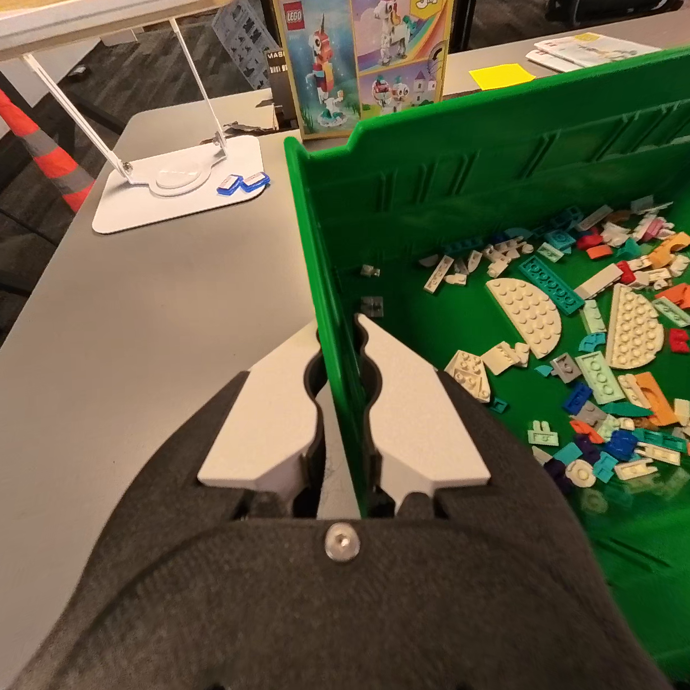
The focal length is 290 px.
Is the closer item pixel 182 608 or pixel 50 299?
pixel 182 608

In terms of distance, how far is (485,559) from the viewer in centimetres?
4.8

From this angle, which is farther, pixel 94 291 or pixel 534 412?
pixel 94 291

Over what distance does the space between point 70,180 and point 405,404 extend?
149.8 cm

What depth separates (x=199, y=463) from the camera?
0.067 m

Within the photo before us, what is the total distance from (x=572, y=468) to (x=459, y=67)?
0.634 metres

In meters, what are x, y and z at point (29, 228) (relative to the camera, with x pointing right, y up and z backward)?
(-1.406, 0.520, -1.291)

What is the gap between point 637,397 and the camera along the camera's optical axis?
0.182 m

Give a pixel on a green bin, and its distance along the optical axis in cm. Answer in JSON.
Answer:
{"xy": [485, 179], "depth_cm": 17.5}

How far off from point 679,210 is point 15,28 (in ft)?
1.817

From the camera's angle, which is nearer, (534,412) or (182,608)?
(182,608)

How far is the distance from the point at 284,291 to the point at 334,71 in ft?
0.965

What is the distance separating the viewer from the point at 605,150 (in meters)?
0.176

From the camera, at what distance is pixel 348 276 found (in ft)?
0.737

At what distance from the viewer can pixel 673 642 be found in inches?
3.51

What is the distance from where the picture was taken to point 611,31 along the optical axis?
49.4 cm

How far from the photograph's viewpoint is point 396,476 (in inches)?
2.70

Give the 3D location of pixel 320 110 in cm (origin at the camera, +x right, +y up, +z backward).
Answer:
(-3.3, 31.5, -38.8)
